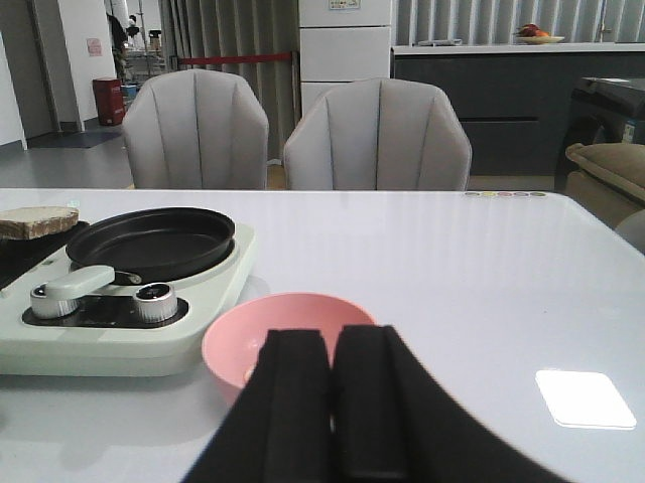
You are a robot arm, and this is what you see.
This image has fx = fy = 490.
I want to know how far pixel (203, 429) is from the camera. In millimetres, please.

363 mm.

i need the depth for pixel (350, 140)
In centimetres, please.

133.8 cm.

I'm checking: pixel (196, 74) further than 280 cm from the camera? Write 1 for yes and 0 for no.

0

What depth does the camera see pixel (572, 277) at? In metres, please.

0.579 m.

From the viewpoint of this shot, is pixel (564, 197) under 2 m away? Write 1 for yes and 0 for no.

1

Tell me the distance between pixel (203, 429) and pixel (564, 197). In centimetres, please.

71.8 cm.

